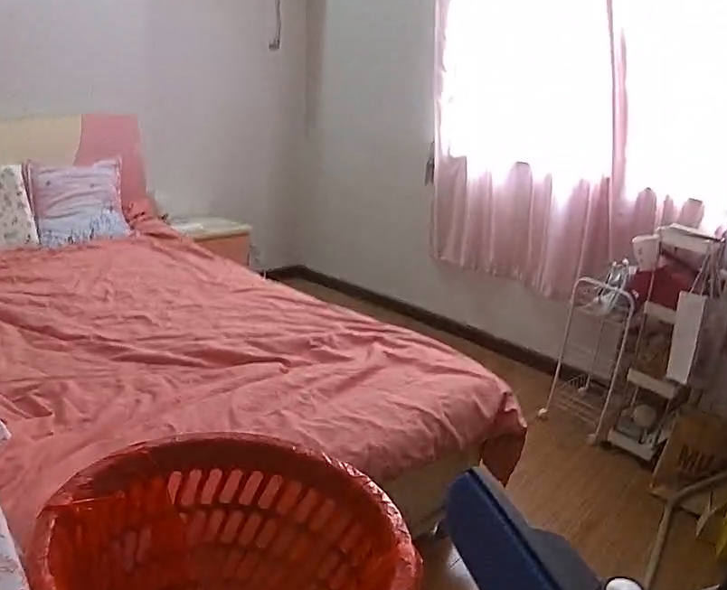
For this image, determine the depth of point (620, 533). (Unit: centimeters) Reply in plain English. The camera is separated from point (620, 533) by 147.3 centimeters.
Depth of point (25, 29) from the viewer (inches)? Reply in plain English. Along the camera's viewing axis, point (25, 29) is 78.5 inches out.
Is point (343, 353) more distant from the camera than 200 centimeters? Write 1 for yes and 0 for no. 0
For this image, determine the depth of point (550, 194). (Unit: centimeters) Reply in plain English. Point (550, 194) appears at a camera distance of 235.5 centimeters.
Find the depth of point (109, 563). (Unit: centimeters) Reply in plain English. The range from the camera to point (109, 563) is 41.2 centimeters.
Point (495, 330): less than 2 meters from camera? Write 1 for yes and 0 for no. 0
